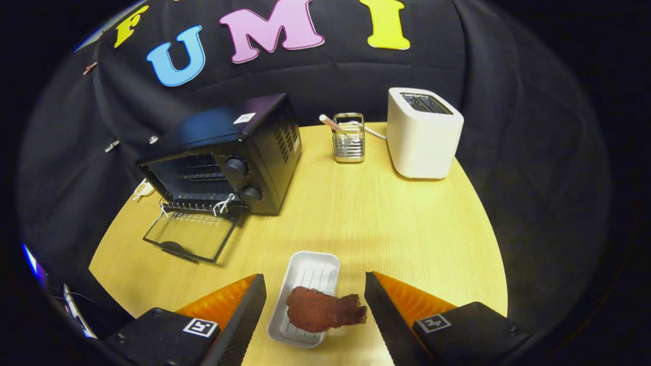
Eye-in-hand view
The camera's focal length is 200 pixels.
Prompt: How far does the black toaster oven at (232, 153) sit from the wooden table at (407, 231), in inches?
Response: 11.8 inches.

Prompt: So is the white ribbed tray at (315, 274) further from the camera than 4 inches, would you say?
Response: Yes.

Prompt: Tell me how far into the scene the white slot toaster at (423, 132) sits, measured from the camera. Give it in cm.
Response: 30.8 centimeters.

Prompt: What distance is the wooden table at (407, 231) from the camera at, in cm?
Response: 29.9 centimeters.

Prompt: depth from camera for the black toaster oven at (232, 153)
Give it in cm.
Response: 27.1 centimeters.

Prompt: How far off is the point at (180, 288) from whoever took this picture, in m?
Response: 0.246 meters.

